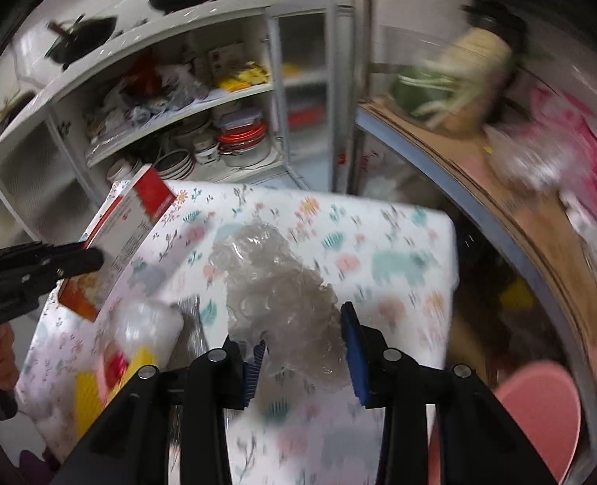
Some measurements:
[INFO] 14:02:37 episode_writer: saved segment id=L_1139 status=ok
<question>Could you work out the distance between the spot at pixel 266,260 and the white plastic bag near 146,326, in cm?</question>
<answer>11.9</answer>
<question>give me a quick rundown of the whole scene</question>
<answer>A gripper holds a crumpled clear plastic bag over a table with a patterned white cover. Another gripper on the left holds a red and white box, with some bags and colourful packaging nearby. Around the table are cluttered shelves, a big jar on a wooden-topped shelf and a pink plastic item at the lower right.</answer>
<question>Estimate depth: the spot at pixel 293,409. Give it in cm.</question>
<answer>15.4</answer>
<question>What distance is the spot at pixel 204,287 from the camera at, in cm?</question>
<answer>22.2</answer>
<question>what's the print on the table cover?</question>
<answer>Flowers, leaves and animal shapes</answer>
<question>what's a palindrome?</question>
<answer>A palindrome is a word or phrase that reads the same forwards and backwards, like "level".</answer>
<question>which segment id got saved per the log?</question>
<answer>L_1139</answer>
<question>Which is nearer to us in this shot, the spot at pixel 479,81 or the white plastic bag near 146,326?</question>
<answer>white plastic bag near 146,326</answer>
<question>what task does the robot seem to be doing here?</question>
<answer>It looks like it's picking up and clearing packaging and plastic bags from the table.</answer>
